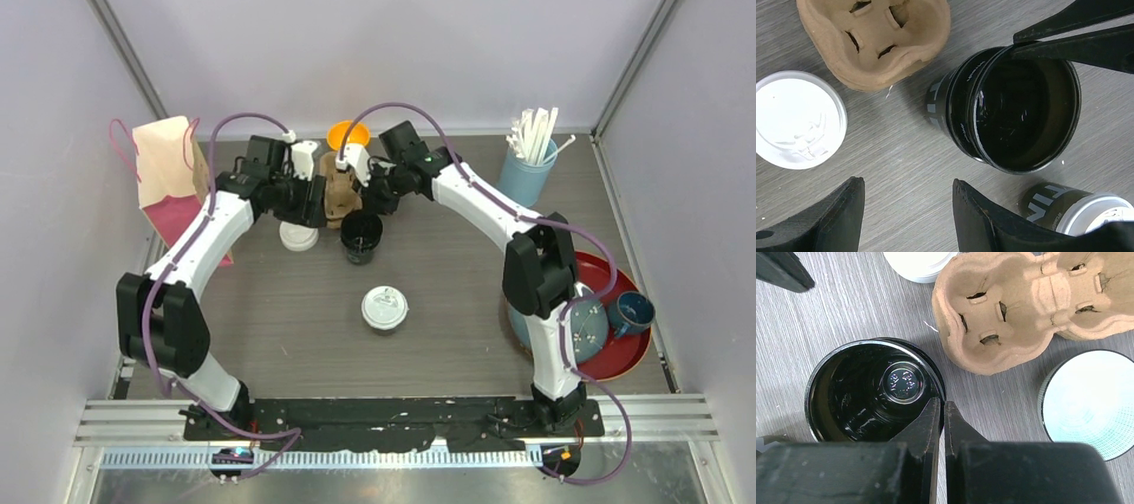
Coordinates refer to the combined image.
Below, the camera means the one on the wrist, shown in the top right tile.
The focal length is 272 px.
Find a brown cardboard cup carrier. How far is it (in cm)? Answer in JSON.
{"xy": [873, 31], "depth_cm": 24.2}
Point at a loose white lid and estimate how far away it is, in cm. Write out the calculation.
Pixel: (793, 119)
Endpoints: (757, 83), (830, 156)
Size in pixels = √((830 − 757)² + (156 − 83)²) = 103 px
Real size ≈ 8.9 cm
Distance = focal length × real size ÷ size in pixels = 272 × 8.9 ÷ 103 = 23.5 cm
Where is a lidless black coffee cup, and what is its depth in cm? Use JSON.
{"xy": [1013, 110], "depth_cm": 23.4}
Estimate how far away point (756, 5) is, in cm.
24.5
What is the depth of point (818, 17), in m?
0.195
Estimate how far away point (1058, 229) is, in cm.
25.8
